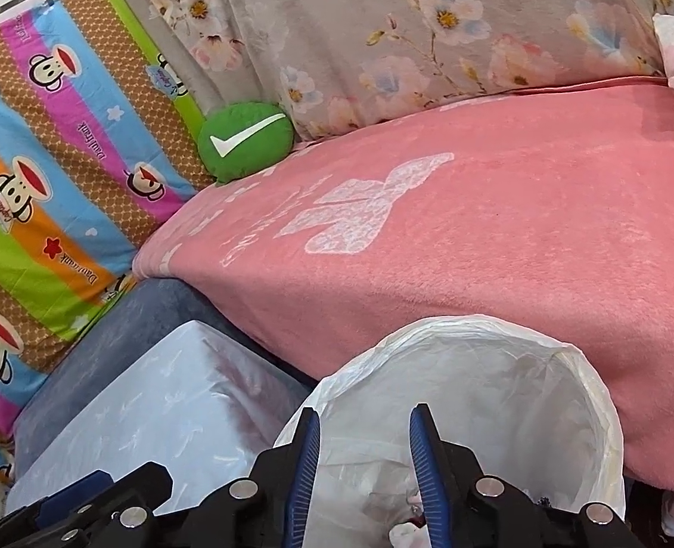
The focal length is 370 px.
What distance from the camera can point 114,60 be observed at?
96.2 cm

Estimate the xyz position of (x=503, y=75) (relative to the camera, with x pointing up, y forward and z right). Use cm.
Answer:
(48.7, 72.2, 37.4)

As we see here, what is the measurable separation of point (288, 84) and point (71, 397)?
3.553 feet

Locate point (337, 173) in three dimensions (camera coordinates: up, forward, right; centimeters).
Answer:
(20.3, 72.9, -0.1)

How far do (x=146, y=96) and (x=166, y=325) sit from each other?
2.777 feet

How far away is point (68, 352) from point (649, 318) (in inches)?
52.50

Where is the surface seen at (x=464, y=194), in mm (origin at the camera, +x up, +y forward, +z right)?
(100, 426, 152)

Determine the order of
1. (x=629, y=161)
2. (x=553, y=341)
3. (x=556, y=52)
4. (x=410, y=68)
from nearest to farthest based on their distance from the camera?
(x=553, y=341)
(x=629, y=161)
(x=556, y=52)
(x=410, y=68)

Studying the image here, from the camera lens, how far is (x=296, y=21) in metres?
0.892

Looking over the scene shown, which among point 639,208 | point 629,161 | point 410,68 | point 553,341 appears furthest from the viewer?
point 410,68

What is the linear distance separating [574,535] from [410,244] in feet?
1.131

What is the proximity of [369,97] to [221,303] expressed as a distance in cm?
71.4

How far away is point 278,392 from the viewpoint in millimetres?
566

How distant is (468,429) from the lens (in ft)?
1.138

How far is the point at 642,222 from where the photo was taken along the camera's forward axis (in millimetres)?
245

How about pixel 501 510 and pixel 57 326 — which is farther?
pixel 57 326

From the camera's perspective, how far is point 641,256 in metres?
0.221

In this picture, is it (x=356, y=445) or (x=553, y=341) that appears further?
(x=356, y=445)

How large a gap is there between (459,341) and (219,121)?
1262mm

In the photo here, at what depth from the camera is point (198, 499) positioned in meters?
0.275

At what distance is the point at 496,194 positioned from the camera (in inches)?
15.52

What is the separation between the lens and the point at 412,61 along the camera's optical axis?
32.76 inches
